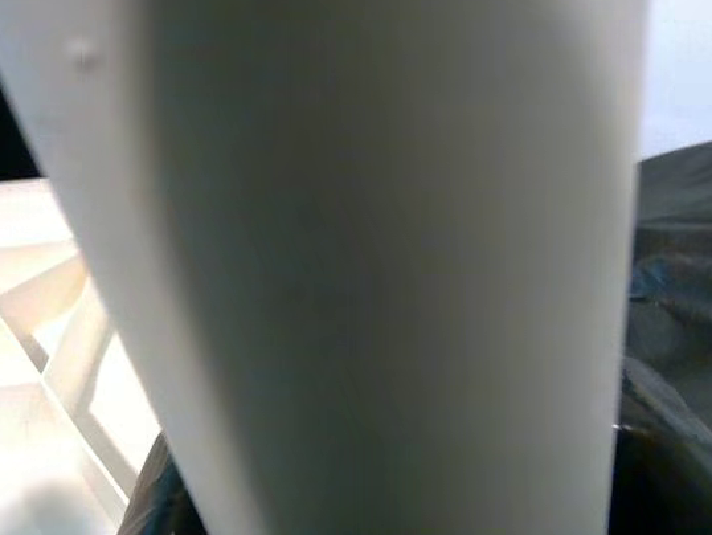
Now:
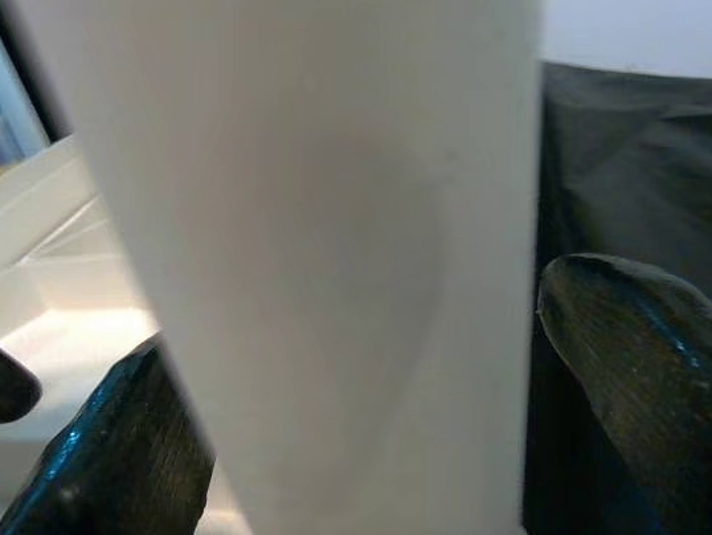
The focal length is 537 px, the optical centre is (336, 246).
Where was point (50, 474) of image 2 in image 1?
on the gripper
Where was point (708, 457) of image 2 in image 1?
out of view
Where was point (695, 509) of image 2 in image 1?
out of view
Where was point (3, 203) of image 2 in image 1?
out of view
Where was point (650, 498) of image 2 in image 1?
on the gripper
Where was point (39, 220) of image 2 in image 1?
out of view
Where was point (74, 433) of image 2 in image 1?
on the gripper
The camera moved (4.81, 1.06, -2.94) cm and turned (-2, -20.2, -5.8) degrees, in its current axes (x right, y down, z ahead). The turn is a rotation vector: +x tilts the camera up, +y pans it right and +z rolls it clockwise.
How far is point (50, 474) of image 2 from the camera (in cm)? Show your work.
Same point in image 1: it moves with the camera, so can't triangulate
Estimated depth ≈ 6.1 cm
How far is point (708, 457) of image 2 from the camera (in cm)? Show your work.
Same point in image 1: out of view, so can't triangulate
Estimated depth ≈ 6.1 cm
